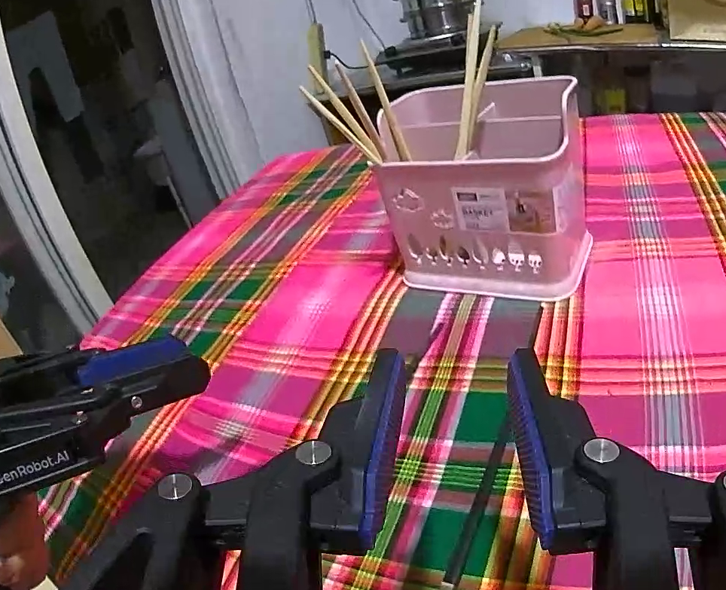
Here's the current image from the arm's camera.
[request] Which of the surface at [527, 521] and the surface at [720, 177] is at the front, depth-wise?
[reply] surface at [527, 521]
[request] Need depth of the surface at [227, 448] from the camera. Answer in millimetres. Just the number.
[reply] 303
[request] Compared to the surface at [518, 381], how much farther from the lens is the surface at [382, 542] in millimetres? Just the number.
[reply] 112
